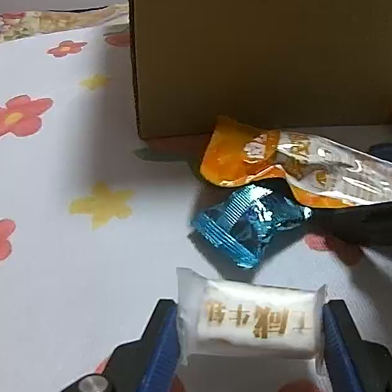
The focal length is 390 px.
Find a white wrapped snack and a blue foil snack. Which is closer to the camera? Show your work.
White wrapped snack: at (251, 329), depth ≈ 11.3 cm
Blue foil snack: at (245, 228), depth ≈ 16.3 cm
Depths: 11.3 < 16.3
Closer to the camera: white wrapped snack
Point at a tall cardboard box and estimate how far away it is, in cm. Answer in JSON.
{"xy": [321, 32], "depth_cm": 18.6}
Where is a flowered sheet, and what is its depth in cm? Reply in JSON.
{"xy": [17, 234], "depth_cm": 16.0}
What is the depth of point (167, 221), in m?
0.177
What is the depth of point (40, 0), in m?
1.544
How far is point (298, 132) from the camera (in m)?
0.236
